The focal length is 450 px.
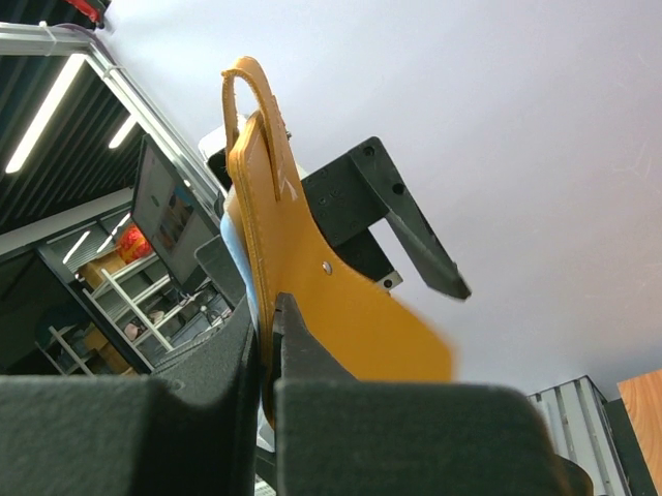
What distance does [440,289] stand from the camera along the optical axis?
25.8 centimetres

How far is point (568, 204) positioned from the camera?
61.0 cm

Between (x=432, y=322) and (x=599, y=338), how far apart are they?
228 millimetres

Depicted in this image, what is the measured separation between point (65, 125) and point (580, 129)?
3.68 m

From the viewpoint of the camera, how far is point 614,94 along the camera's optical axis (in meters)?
0.55

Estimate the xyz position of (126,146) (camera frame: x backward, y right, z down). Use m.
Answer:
(-4.284, -2.059, -1.027)

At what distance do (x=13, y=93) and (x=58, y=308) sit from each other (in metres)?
2.34

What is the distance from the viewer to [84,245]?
4314mm

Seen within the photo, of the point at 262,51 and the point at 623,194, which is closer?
the point at 623,194

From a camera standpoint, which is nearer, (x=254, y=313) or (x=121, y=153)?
(x=254, y=313)

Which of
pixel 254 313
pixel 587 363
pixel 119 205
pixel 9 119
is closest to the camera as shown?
pixel 254 313

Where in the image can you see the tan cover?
(311, 269)

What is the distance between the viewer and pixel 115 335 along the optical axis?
162.52 inches

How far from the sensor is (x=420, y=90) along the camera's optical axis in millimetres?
610

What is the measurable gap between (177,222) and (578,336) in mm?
621

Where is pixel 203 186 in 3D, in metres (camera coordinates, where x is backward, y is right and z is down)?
(-0.744, -0.220, -0.106)

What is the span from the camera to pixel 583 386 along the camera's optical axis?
0.68 metres

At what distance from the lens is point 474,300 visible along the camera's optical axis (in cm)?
70.1
